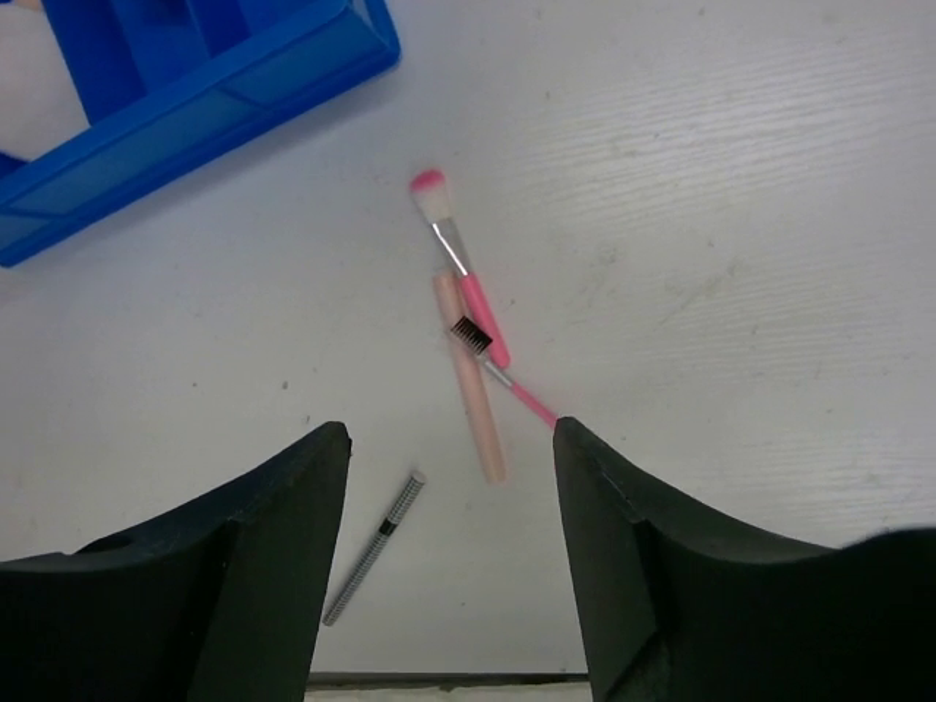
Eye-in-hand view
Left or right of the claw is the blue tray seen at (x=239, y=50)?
left
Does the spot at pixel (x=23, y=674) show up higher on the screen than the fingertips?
no
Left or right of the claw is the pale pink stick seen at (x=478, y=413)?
right
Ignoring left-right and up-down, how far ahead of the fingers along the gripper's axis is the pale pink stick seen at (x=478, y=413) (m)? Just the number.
0.115
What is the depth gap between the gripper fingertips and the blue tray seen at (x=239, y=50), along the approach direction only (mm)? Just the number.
201
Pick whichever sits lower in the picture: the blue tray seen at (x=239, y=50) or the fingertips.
the fingertips
